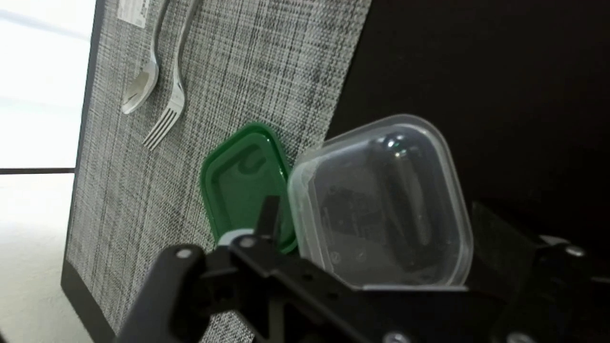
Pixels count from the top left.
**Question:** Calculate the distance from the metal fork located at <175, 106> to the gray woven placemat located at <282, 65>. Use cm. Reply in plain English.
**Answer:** The gray woven placemat located at <282, 65> lies at a distance from the metal fork located at <175, 106> of about 12.2 cm.

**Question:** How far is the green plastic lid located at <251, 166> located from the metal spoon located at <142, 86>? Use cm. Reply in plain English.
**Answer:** The metal spoon located at <142, 86> lies at a distance from the green plastic lid located at <251, 166> of about 15.5 cm.

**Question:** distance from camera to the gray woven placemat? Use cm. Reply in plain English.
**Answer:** The camera depth at the gray woven placemat is 22.6 cm.

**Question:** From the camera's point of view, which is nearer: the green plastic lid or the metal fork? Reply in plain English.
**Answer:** For the green plastic lid versus the metal fork, closer to the camera is the green plastic lid.

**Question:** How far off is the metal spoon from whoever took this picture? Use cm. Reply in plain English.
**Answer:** The metal spoon is at a depth of 32.0 cm.

